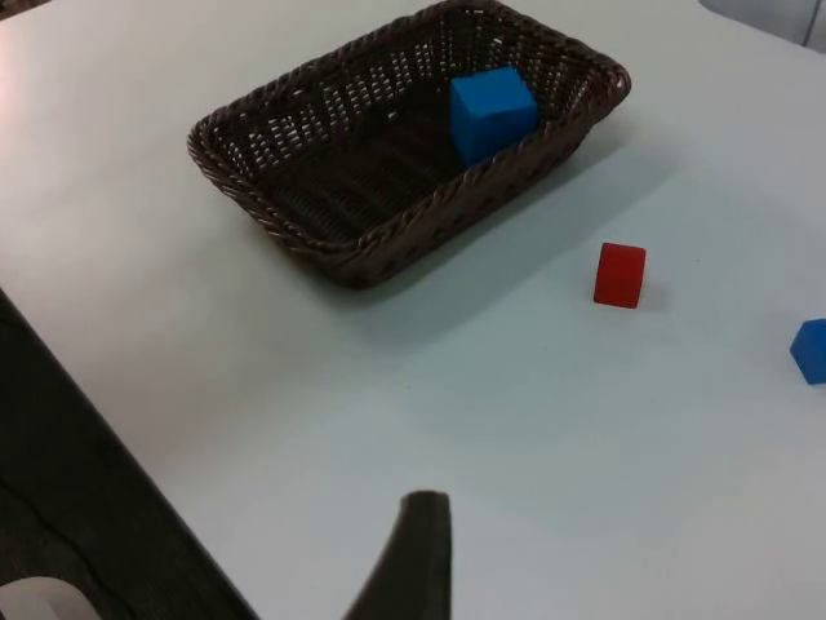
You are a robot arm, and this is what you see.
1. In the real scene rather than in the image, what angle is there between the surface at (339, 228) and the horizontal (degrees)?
6°.
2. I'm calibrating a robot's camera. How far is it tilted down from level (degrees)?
47°.
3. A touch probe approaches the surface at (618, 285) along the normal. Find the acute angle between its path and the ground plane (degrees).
1°.
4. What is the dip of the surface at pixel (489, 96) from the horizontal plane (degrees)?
2°.
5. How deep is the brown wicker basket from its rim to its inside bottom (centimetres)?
6 centimetres.
